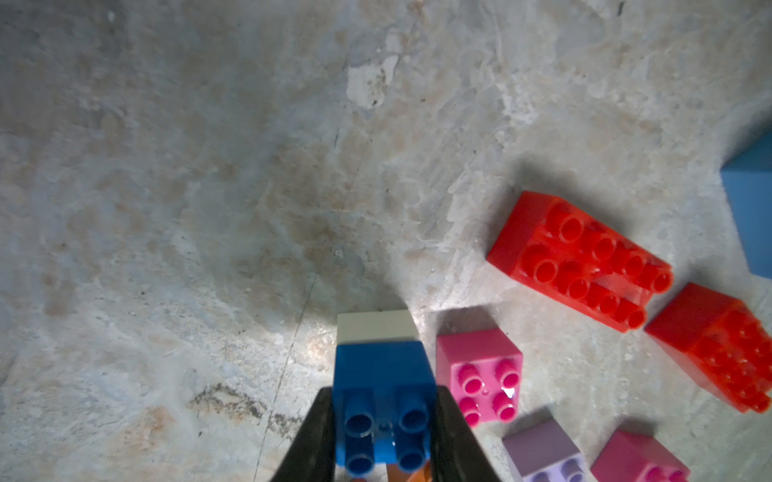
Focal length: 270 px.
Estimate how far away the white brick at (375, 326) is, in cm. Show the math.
Physical size ≈ 3.2 cm
Opposite edges: (337, 329), (415, 324)
Apparent size = sqrt((415 - 337)^2 + (329 - 324)^2) = 78 px
Distance from the camera = focal length * physical size / apparent size = 270 * 3.2 / 78 = 11.1 cm
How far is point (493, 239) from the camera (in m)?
0.117
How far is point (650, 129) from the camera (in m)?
0.109
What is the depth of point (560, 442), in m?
0.141
